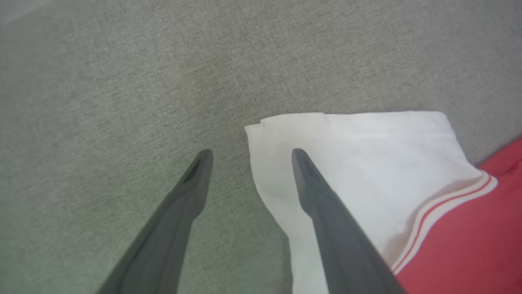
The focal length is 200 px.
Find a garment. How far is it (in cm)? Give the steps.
Pixel: (386, 155)
Edges: (355, 114), (401, 268)
Apparent size = sqrt((401 - 355)^2 + (268 - 114)^2) = 161 px
Real size: about 11.0 cm
Depth = focal length * real size / apparent size = 200 * 11.0 / 161 = 13.7 cm
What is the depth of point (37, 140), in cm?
12.4
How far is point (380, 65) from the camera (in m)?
0.140
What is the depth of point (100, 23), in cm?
13.3
